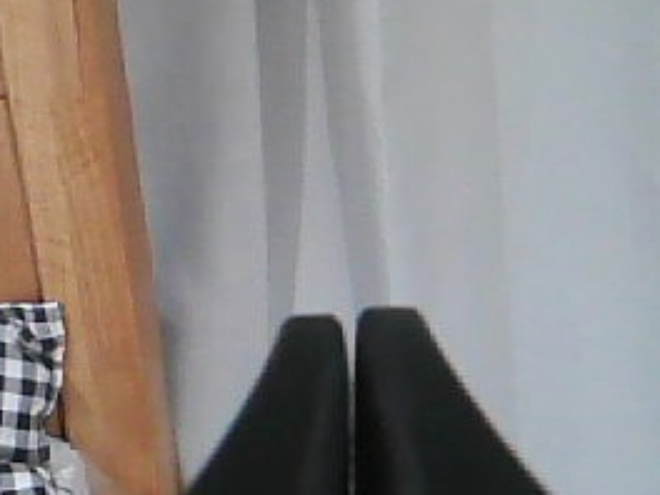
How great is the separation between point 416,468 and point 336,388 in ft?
0.04

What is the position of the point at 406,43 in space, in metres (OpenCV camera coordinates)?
(0.051, -0.133, 0.805)

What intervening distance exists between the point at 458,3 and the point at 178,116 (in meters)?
0.22

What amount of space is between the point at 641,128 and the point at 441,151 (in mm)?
140

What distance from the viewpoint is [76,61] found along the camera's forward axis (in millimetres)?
742

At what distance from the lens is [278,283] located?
0.93m

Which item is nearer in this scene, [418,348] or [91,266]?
[418,348]

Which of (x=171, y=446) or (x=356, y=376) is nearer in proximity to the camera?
(x=356, y=376)

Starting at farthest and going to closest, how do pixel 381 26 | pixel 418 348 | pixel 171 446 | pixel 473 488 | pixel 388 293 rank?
1. pixel 171 446
2. pixel 388 293
3. pixel 381 26
4. pixel 418 348
5. pixel 473 488

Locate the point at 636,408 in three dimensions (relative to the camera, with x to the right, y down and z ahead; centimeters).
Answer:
(22.4, 11.6, 92.9)

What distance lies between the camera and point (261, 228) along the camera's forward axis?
918 mm

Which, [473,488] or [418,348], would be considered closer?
[473,488]

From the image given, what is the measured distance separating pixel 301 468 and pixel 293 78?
31.35 inches

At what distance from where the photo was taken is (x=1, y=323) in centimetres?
82.1

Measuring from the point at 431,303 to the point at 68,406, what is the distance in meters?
0.25

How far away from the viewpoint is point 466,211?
2.871ft

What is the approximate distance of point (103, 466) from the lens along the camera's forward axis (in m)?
0.87

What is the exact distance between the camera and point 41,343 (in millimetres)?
824

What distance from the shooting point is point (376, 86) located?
31.46 inches

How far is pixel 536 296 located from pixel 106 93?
0.35 metres

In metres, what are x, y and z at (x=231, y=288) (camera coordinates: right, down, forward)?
(-0.072, 0.030, 0.928)

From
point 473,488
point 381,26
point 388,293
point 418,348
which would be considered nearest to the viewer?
point 473,488

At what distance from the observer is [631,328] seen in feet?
2.98
